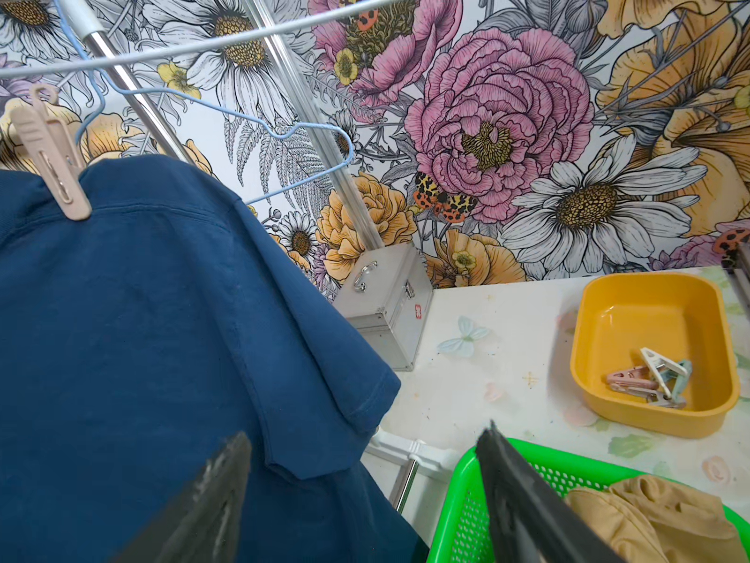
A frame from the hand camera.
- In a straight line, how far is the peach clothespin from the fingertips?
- The separation between the fingertips and the peach clothespin measures 0.23 meters.
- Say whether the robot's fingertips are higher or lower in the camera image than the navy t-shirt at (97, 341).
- The robot's fingertips are lower in the camera image.
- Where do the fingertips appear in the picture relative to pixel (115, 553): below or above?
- The fingertips appear above pixel (115, 553) in the picture.
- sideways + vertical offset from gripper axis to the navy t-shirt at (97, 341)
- The in-plane displacement from the gripper axis to the navy t-shirt at (97, 341) amounts to 0.19 meters to the left and 0.05 meters down.
